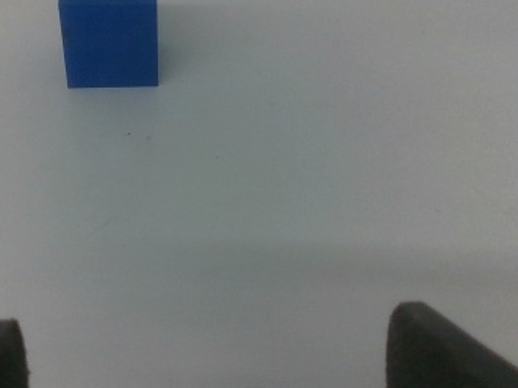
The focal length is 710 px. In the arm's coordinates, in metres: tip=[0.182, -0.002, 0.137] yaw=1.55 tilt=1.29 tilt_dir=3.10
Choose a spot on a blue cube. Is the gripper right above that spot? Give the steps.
Blue cube: at (108, 24)
Where the gripper would land: below the picture
Offset right in the picture: about -0.041 m
Offset up in the picture: about 0.267 m
Picture right, in the arm's axes = (cos(yaw), sin(yaw)) = (cos(1.55), sin(1.55)) = (0.021, 1.000)
Picture up, in the arm's axes = (-sin(yaw), cos(yaw)) = (-1.000, 0.021)
Move = offset right * picture right + offset up * picture up = -0.041 * (0.021, 1.000) + 0.267 * (-1.000, 0.021) = (-0.268, -0.035) m
New position = tip + move = (0.182, -0.002) + (-0.268, -0.035) = (-0.086, -0.037) m
Distance to move = sqrt((-0.268)^2 + (-0.035)^2) = 0.270 m
Lined up (within 0.02 m)? 0.270 >= 0.02, so no
